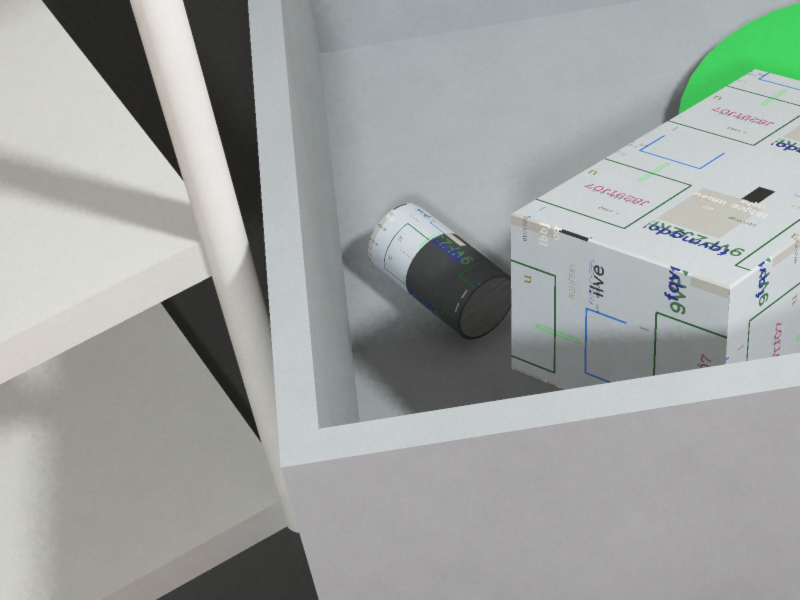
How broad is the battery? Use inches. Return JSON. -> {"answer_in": 1.2}
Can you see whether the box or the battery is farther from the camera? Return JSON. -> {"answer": "battery"}
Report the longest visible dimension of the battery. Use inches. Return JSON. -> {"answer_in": 2.7}
